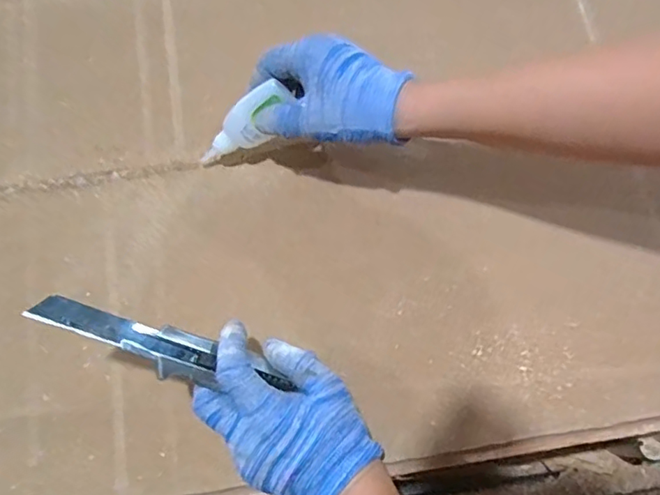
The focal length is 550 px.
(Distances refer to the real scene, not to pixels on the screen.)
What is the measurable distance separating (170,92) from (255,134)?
121mm

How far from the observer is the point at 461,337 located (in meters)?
0.438

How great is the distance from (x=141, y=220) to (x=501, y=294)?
0.305 metres

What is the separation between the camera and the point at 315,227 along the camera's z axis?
1.535ft

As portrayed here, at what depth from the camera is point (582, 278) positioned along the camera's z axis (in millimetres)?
454

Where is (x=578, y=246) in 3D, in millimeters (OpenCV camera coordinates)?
(207, -1, 463)

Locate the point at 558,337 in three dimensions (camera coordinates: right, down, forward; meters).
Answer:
(0.181, 0.071, 0.438)

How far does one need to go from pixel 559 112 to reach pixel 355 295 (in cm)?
20.3

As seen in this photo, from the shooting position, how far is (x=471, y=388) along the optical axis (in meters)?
0.426

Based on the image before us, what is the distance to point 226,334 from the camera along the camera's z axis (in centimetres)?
37.1

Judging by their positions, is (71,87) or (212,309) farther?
(71,87)

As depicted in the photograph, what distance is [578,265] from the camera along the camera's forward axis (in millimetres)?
458

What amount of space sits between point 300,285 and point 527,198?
20.9cm

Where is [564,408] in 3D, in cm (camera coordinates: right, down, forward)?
(17.8, 12.3, 42.1)

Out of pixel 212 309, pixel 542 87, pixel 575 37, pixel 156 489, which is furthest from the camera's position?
pixel 575 37

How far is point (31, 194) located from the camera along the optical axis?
1.558ft

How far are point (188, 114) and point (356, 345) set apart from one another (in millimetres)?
254

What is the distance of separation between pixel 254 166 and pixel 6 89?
24.4cm

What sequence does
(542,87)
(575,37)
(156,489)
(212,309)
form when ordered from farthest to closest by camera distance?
(575,37), (212,309), (156,489), (542,87)

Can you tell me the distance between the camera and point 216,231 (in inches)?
18.37

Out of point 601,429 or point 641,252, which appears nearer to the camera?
point 601,429

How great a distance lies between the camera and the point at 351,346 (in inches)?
17.21

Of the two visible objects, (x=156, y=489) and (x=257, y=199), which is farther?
(x=257, y=199)
